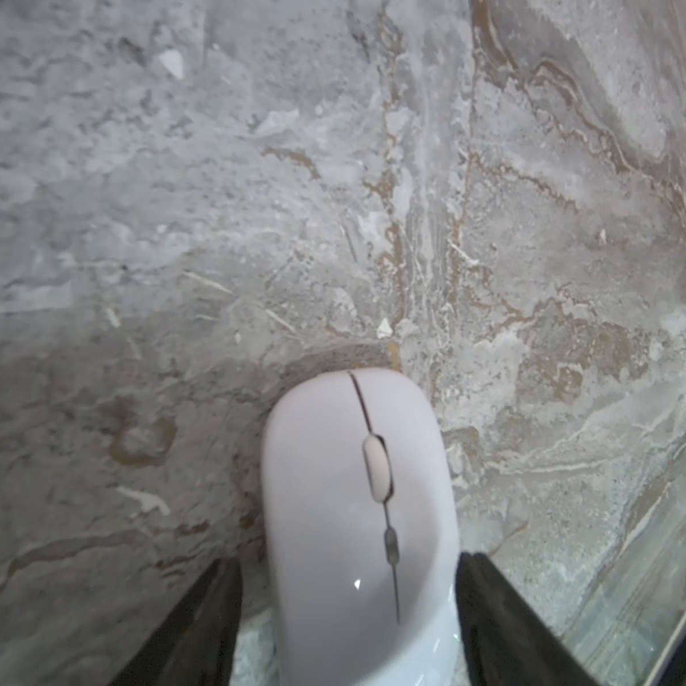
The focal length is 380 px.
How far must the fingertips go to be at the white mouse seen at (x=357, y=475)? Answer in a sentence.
The distance from the fingertips to the white mouse is 2.3 cm.
